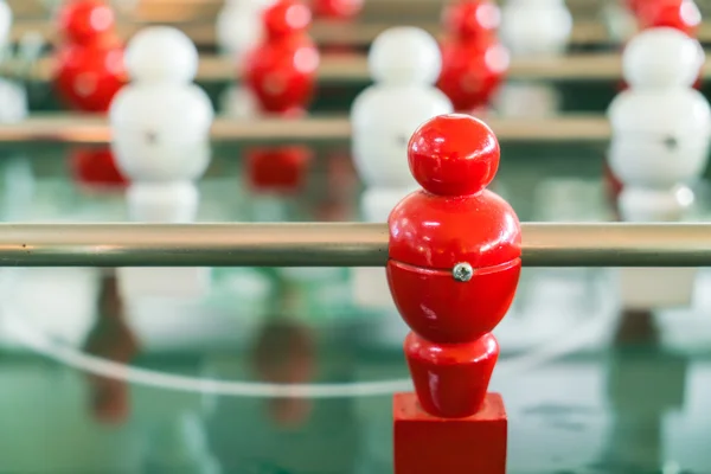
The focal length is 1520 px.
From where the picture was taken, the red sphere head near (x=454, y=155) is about 45cm away.
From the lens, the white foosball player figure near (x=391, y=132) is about 64cm away.
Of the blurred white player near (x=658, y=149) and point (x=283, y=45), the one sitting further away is point (x=283, y=45).
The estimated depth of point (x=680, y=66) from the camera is 64cm.
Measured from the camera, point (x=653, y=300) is 61cm away.
